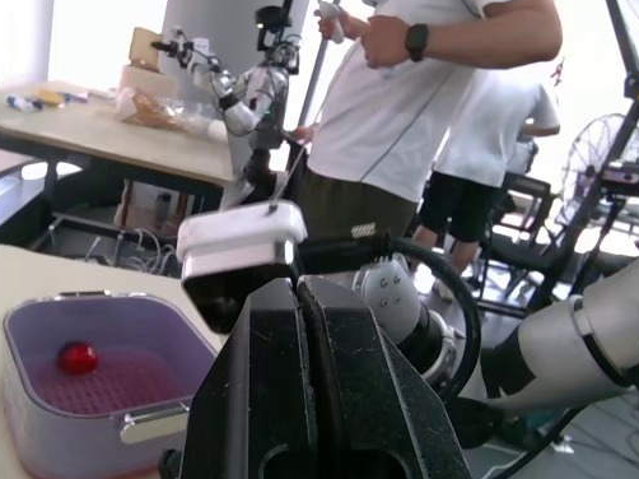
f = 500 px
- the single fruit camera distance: 41.1 centimetres.
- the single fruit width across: 3.1 centimetres.
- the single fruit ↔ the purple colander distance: 4.6 centimetres.
